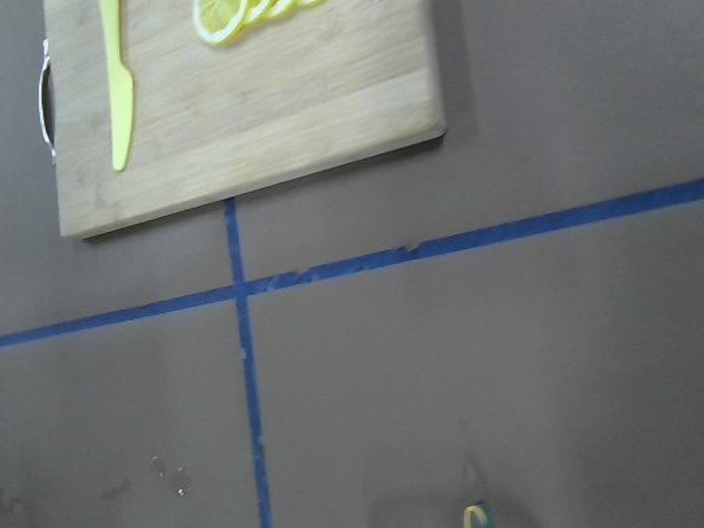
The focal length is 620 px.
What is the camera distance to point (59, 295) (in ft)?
1.69

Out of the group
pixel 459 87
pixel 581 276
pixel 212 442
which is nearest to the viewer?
pixel 581 276

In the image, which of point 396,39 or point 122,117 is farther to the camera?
point 122,117

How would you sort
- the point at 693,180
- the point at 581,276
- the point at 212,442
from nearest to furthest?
the point at 693,180
the point at 581,276
the point at 212,442

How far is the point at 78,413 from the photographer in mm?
499

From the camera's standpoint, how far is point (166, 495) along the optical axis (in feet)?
1.48

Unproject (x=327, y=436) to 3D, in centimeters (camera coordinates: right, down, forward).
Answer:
(-1.5, 10.9, 38.7)

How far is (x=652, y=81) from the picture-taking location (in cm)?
30.6

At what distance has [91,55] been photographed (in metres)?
0.47

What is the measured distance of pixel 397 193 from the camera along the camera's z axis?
1.216 ft

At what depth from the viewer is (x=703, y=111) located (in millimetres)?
295

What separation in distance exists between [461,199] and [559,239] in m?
0.06

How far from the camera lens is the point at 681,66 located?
30.0cm

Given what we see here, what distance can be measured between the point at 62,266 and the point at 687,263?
457 mm

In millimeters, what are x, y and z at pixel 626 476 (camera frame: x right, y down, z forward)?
(137, 106, 304)

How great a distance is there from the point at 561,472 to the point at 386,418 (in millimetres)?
102

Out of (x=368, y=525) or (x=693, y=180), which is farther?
(x=368, y=525)

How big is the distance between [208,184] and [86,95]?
0.464 feet

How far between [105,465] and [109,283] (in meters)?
0.14

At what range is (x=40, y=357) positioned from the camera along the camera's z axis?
52.5 cm

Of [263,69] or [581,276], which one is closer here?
[581,276]

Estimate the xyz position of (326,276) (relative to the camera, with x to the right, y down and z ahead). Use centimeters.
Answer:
(-1.6, 0.8, 39.2)

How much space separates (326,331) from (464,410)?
0.10m
